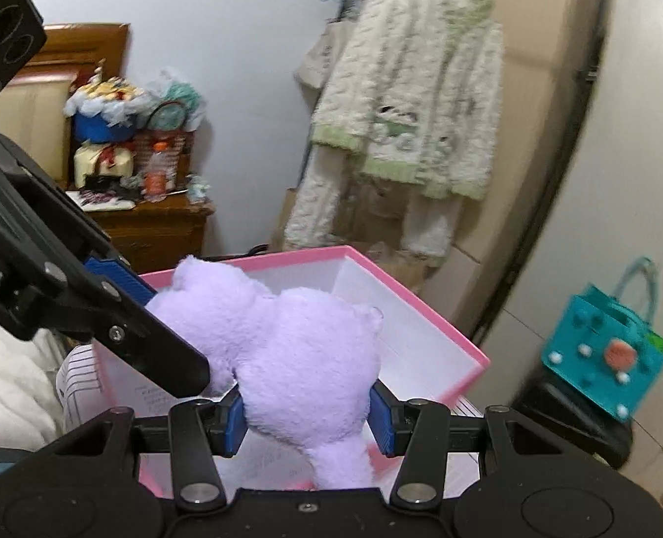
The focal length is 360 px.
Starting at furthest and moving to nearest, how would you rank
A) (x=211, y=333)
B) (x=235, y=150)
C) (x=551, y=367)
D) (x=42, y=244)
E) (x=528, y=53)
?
1. (x=235, y=150)
2. (x=528, y=53)
3. (x=551, y=367)
4. (x=211, y=333)
5. (x=42, y=244)

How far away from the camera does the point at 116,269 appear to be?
0.475ft

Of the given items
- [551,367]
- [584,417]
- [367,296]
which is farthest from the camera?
[551,367]

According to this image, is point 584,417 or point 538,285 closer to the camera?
point 584,417

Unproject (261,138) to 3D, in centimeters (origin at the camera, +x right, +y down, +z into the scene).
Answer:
(-27.3, -52.7, 138.6)

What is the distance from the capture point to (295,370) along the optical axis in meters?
0.123

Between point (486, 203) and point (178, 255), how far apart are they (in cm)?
99.2

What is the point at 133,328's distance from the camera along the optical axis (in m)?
0.096

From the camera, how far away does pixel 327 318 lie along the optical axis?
0.139 m

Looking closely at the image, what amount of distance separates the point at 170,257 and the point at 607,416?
1278 millimetres

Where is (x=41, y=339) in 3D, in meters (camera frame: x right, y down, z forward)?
(-0.562, 0.123, 0.539)

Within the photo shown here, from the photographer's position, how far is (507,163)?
1.036 metres

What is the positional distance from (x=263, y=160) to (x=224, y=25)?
58.6cm

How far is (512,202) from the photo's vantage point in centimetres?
105.1

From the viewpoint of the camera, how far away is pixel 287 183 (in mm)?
1551

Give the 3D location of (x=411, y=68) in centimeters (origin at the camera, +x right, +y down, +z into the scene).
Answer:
(20.5, -50.7, 81.2)

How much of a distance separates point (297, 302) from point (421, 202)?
110.0 cm

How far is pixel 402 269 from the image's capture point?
116.0 cm

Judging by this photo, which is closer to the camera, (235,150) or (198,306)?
(198,306)

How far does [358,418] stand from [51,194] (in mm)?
158

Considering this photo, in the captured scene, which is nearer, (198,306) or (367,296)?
(198,306)

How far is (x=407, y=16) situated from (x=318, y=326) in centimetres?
89.6

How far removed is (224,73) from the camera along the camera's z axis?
1165 mm
